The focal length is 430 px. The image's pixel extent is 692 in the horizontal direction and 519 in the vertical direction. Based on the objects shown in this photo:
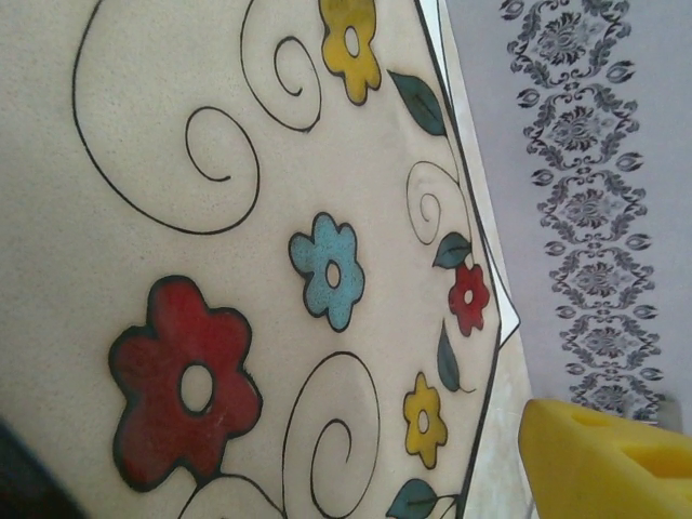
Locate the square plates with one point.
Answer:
(270, 249)

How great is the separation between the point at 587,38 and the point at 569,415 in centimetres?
27.9

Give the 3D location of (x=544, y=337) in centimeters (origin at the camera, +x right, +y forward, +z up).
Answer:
(18.4, 38.0, -6.7)

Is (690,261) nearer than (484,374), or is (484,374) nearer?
(484,374)

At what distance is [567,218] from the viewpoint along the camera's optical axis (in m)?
0.324

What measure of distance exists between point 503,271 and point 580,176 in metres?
0.097

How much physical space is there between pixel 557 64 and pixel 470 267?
0.168m

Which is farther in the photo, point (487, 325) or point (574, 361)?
point (574, 361)

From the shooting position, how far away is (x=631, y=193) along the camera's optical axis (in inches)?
11.56

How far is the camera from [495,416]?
0.335 meters

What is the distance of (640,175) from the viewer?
286 millimetres

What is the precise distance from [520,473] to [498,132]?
0.295 m

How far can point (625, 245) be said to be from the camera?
0.311 meters

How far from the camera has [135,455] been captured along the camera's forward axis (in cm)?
8.1

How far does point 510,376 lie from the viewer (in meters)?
0.366

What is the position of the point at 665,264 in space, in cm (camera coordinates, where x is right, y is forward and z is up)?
(23.5, 30.2, -0.1)

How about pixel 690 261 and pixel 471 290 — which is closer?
pixel 471 290

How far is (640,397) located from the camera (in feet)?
1.170
